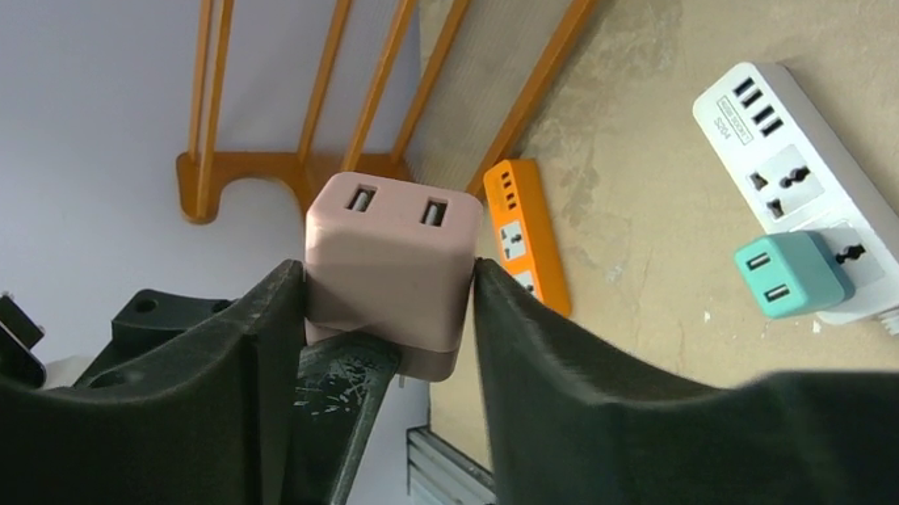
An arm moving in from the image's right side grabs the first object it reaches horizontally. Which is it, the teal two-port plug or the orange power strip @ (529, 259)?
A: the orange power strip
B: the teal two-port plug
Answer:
B
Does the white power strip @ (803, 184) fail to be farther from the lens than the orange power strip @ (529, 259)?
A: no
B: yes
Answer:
B
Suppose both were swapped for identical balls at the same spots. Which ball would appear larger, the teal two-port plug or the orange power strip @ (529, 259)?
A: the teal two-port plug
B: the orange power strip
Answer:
A
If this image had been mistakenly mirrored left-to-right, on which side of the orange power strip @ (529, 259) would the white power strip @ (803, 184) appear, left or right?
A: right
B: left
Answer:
B
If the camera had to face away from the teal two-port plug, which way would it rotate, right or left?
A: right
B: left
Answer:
B
